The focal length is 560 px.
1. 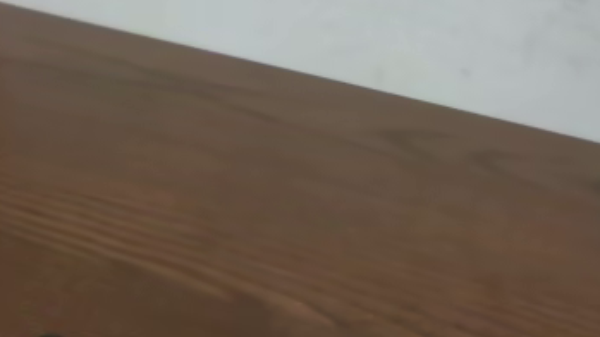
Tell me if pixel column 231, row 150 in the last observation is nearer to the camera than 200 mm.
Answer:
no
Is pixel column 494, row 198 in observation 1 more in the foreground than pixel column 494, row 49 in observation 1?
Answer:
yes
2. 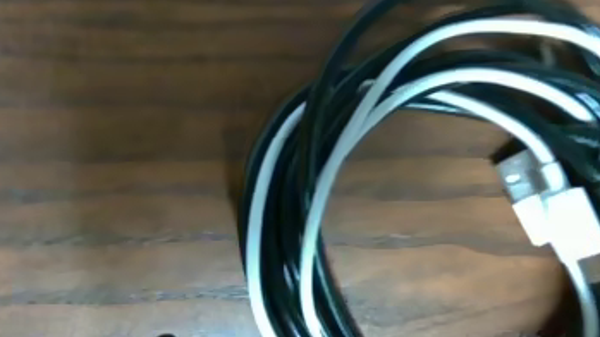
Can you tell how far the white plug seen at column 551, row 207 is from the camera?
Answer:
~139 mm
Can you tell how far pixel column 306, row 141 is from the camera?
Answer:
~132 mm
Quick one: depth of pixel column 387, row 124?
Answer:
~152 mm
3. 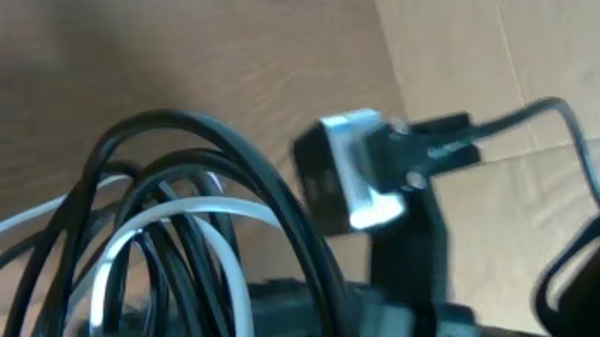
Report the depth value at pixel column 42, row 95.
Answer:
~316 mm
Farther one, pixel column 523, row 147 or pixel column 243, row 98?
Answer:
pixel column 523, row 147
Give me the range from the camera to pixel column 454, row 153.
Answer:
~193 mm
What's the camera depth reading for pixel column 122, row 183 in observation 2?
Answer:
~141 mm
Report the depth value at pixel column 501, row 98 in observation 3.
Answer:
~762 mm
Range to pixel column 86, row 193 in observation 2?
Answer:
~140 mm
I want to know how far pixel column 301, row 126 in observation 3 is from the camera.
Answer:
~552 mm
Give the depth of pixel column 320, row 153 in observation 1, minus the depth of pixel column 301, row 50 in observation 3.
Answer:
-101 mm
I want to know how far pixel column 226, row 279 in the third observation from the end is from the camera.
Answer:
~344 mm
